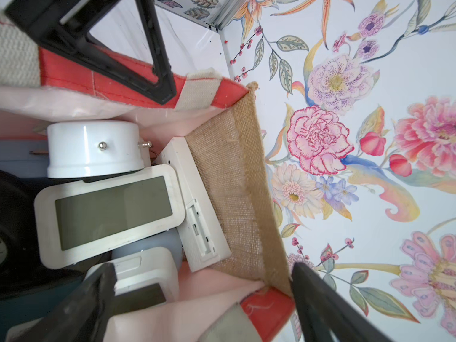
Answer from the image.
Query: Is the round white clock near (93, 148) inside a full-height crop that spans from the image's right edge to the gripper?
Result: no
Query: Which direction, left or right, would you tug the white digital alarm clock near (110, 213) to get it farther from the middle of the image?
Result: left
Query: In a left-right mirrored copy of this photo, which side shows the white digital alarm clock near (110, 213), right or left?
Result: right
